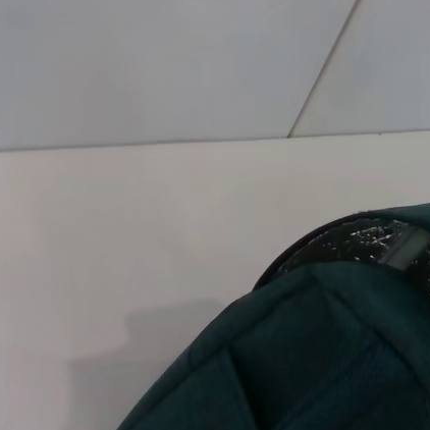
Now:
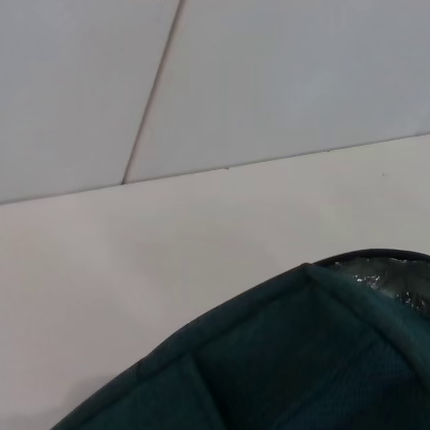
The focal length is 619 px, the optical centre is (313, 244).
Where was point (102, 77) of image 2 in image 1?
[294, 33]
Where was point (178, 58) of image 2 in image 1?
[361, 20]
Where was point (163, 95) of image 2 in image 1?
[341, 55]
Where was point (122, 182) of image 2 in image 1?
[288, 136]
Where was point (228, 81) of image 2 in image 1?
[400, 46]
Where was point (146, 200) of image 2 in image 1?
[307, 154]
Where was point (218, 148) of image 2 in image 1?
[376, 113]
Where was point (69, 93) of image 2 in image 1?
[265, 45]
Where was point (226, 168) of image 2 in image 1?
[378, 134]
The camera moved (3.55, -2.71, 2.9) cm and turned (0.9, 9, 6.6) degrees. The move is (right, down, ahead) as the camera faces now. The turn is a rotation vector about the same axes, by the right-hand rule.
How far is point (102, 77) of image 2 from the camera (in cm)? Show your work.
Match in image 1: (294, 33)
Lens distortion: small
Corrected for the turn = (294, 33) rotated by (-0.9, -9, -6.6) degrees = (172, 49)
Shift in x = 172 − 102 = 70 px
Pixels from centre = 172 − 313 = -141 px
Depth = (focal length × move right − pixels from centre × move ahead) / shift = (619 × 3.55 − (-141) × 2.9) / 70 = (2197.45 − (-408.9)) / 70 = 2606.35 / 70 = 37.2 cm
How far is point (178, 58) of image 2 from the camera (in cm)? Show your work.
Match in image 1: (361, 20)
Lens distortion: small
Corrected for the turn = (361, 20) rotated by (-0.9, -9, -6.6) degrees = (238, 32)
Shift in x = 238 − 178 = 60 px
Pixels from centre = 238 − 313 = -75 px
Depth = (focal length × move right − pixels from centre × move ahead) / shift = (619 × 3.55 − (-75) × 2.9) / 60 = (2197.45 − (-217.5)) / 60 = 2414.95 / 60 = 40.2 cm
